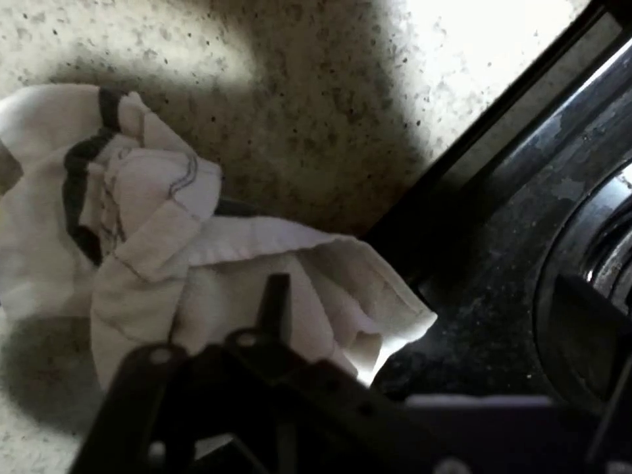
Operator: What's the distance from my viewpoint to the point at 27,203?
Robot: Approximately 10.0 inches.
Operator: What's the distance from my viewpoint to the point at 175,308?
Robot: Approximately 8.9 inches.
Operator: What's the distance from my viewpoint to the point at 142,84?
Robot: Approximately 10.3 inches.
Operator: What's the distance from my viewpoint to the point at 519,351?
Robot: Approximately 10.5 inches.
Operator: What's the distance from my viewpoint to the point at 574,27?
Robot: Approximately 9.7 inches.
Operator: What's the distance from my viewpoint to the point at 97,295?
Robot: Approximately 8.8 inches.
